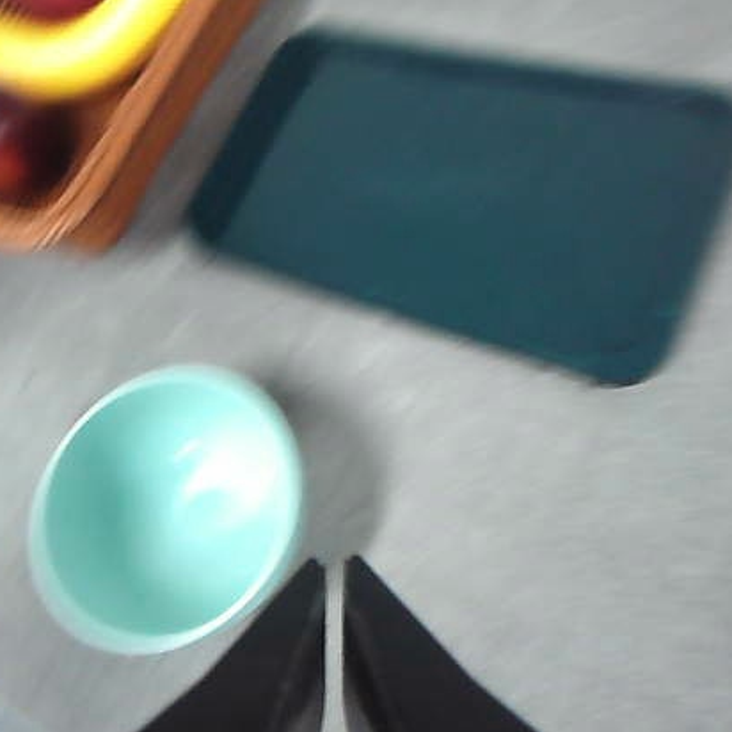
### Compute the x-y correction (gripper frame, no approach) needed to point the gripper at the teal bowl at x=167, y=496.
Go 8.0 centimetres left and 11.7 centimetres down.

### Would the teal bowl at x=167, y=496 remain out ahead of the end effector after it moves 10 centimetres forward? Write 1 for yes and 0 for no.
1

